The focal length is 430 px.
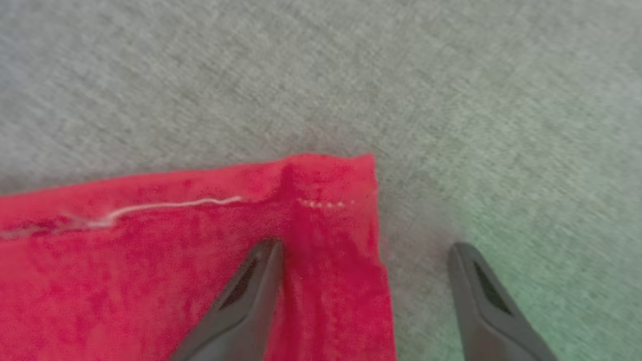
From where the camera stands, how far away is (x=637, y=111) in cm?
12.2

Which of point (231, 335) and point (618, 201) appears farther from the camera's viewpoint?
point (618, 201)

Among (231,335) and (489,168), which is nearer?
(231,335)

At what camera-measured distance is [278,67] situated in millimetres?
108

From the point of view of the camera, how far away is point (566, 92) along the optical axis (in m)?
0.119

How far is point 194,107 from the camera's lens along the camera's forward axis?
0.343 ft

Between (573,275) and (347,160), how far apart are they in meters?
0.073

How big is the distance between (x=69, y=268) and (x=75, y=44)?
5.1 centimetres

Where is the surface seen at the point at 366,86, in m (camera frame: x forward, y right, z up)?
(0.110, 0.012, 0.025)

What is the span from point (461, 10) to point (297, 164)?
2.53 inches

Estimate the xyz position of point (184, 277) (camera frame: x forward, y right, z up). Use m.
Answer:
(0.101, -0.031, -0.022)

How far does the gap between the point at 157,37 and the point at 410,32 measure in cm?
6.4

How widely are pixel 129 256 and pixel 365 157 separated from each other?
0.060 m

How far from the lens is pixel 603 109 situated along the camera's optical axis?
120mm

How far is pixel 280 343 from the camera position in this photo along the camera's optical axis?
101 millimetres

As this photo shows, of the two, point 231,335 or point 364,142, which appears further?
point 364,142

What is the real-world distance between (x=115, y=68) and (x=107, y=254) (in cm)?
4.3

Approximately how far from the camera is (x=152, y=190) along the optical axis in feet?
0.327

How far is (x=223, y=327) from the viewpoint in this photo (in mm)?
78

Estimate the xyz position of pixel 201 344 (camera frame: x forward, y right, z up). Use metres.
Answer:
(0.074, -0.020, -0.028)

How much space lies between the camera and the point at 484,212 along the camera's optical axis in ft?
0.368
